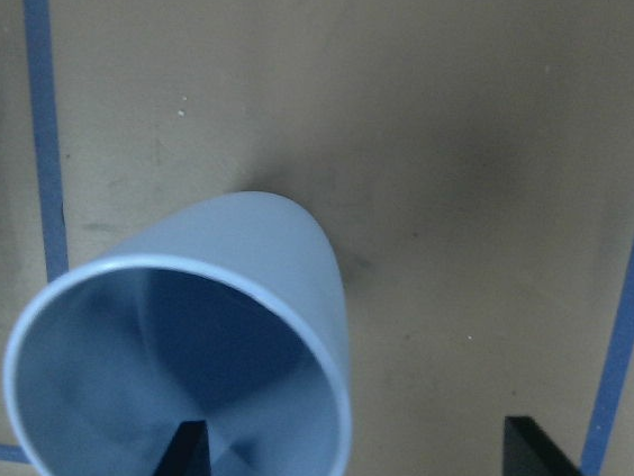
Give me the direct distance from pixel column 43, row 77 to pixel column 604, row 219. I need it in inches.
8.6
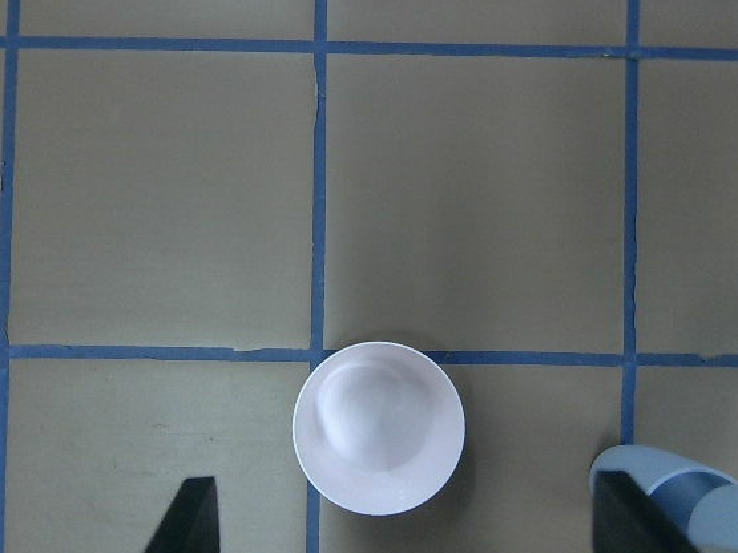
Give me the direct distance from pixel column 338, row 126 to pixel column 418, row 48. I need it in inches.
3.4
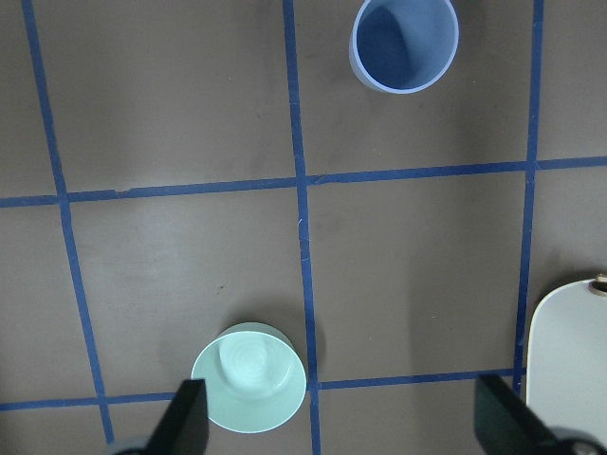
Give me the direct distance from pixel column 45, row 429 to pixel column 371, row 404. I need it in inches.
15.1
